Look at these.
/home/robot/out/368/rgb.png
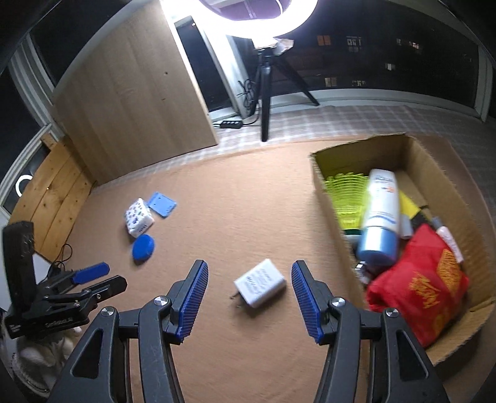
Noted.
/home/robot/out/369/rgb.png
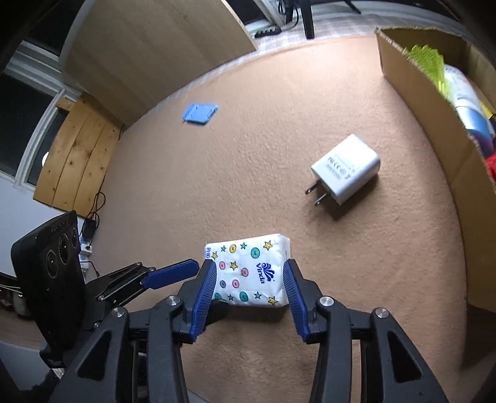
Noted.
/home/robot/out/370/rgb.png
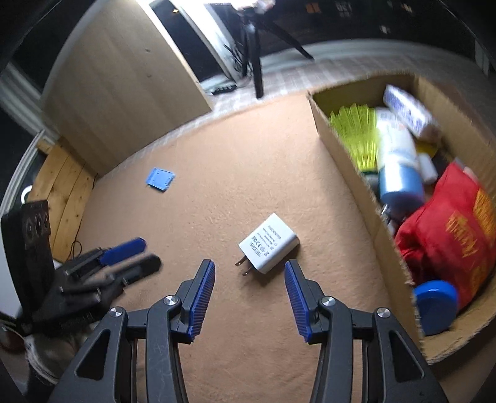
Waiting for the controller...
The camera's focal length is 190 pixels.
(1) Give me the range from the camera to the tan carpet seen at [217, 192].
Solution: 25.4 cm
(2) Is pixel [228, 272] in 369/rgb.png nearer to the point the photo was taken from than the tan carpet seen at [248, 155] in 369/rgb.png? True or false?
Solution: true
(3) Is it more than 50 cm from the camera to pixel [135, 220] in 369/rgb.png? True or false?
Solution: false
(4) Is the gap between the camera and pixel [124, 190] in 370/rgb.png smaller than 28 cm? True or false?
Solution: false
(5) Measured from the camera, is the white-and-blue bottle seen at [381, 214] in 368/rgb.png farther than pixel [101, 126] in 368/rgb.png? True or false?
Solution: false
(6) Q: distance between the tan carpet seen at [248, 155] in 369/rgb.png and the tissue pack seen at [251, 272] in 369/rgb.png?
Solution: 13.0 cm
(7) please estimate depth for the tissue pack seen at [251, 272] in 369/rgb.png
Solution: 13.7 cm
